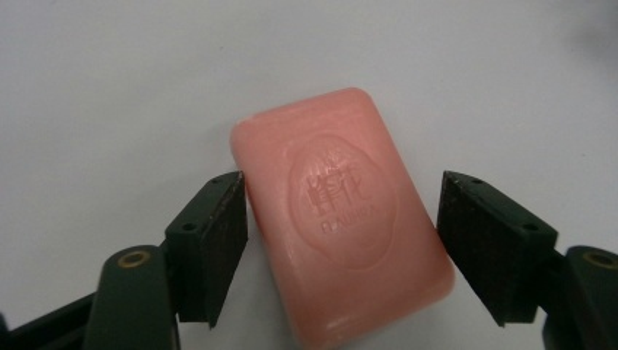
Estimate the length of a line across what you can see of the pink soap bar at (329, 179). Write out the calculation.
Real span ≈ 7.5 cm
Endpoints: (301, 100), (381, 324)
Span in pixels = √((381 - 301)² + (324 - 100)²) = 238 px
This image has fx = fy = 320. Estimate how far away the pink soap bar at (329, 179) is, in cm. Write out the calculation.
Distance from the camera = focal length · real span / span in pixels = 320 · 7.5 / 238 = 10.1 cm
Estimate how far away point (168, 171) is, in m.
0.125
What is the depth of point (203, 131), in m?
0.132
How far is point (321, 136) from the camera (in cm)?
10.4
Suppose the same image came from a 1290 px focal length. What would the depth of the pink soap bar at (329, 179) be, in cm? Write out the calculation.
Distance from the camera = focal length · real span / span in pixels = 1290 · 7.5 / 238 = 40.7 cm
